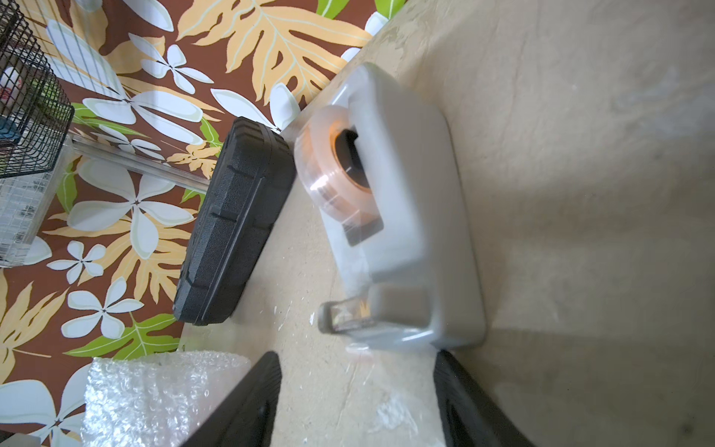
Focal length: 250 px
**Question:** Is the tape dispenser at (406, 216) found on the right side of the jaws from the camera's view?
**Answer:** yes

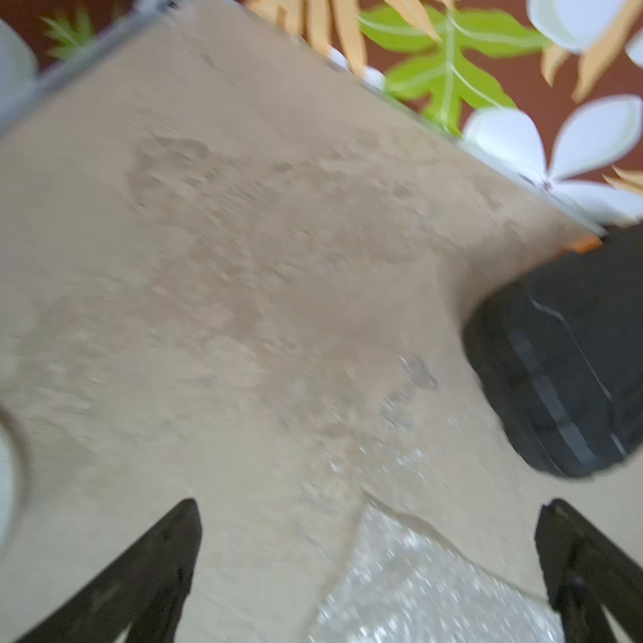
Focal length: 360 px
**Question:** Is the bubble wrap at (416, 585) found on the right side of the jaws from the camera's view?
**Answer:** yes

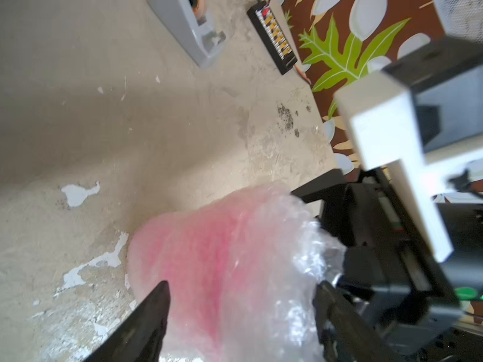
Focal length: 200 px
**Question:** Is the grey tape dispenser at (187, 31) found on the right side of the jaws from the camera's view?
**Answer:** no

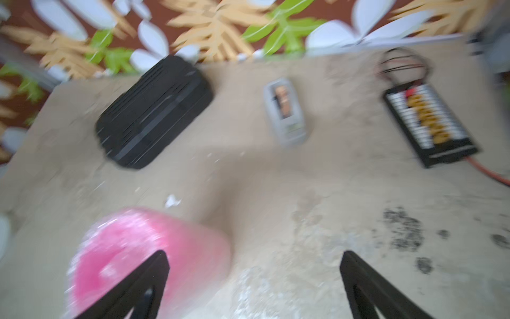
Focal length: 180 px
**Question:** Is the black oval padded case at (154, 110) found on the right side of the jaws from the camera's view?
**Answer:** no

